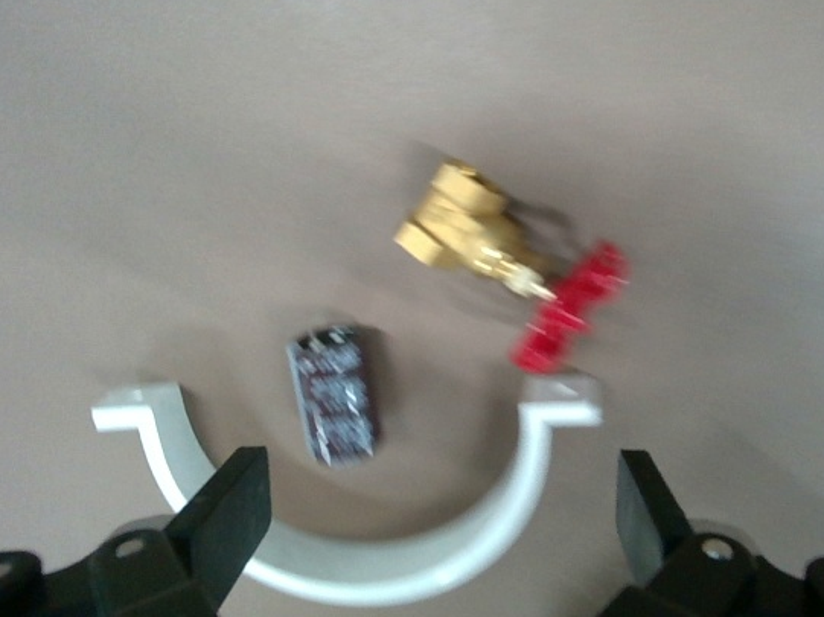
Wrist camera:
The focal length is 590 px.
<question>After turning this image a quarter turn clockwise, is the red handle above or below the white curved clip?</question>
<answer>below</answer>
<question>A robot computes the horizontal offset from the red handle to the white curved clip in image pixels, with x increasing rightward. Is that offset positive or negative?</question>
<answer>negative</answer>
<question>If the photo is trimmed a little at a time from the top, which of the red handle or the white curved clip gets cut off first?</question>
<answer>the red handle</answer>
